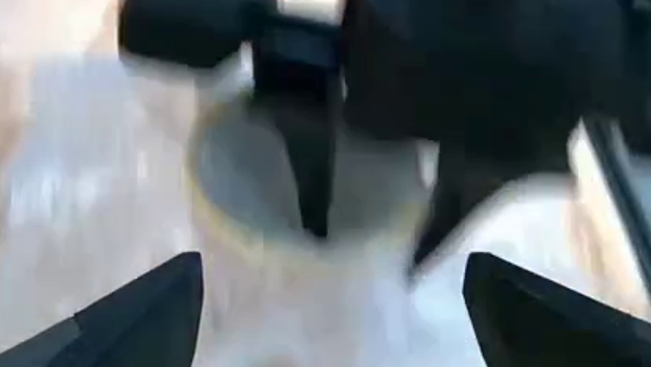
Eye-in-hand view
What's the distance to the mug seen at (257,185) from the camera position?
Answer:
Roughly 30.3 cm.
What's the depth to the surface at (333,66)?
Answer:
I'd estimate 16.5 cm.
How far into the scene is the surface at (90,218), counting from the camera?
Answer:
27.2 cm, roughly.
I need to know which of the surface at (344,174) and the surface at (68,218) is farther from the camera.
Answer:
That would be the surface at (344,174).
